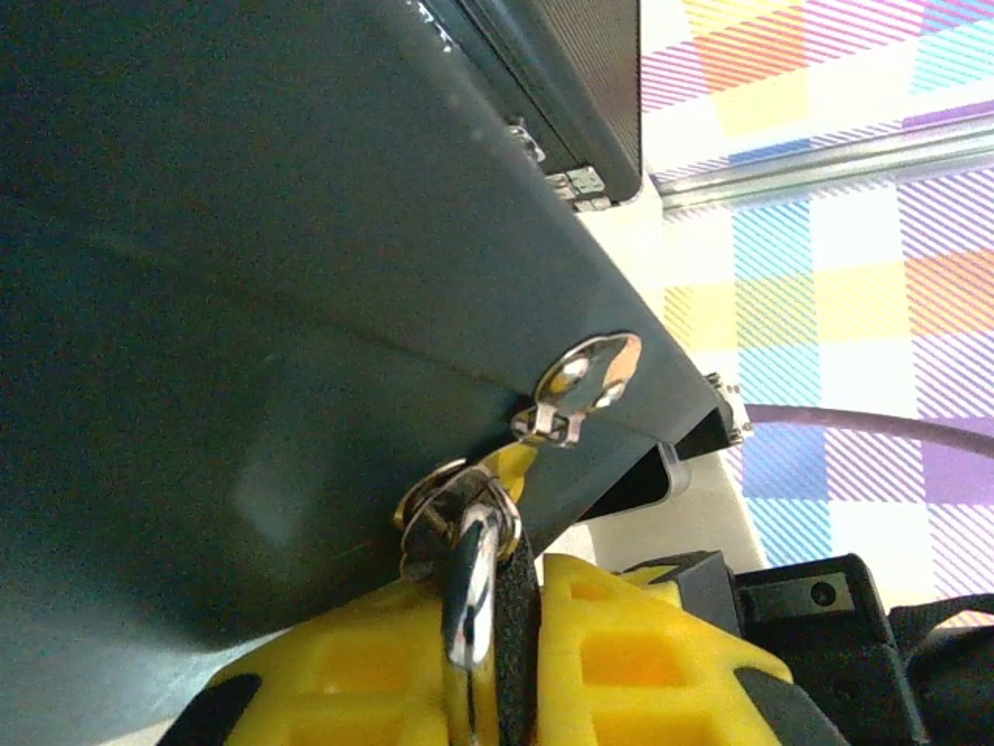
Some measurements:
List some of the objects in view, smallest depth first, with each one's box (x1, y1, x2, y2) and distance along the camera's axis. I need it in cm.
black case: [0, 0, 718, 746], 4.7 cm
black case: [421, 0, 641, 208], 28.6 cm
metal rail: [660, 115, 994, 214], 63.7 cm
colorful plaid cloth: [643, 0, 994, 605], 67.3 cm

